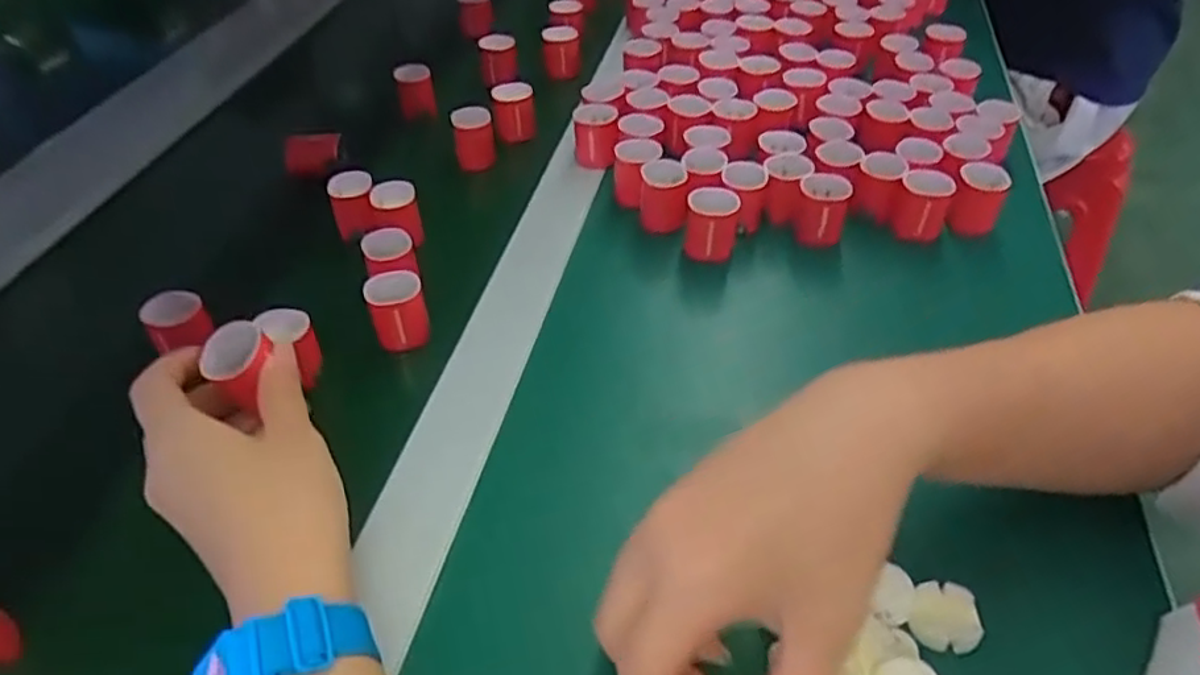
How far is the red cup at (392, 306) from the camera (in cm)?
44.3
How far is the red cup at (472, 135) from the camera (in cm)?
56.5
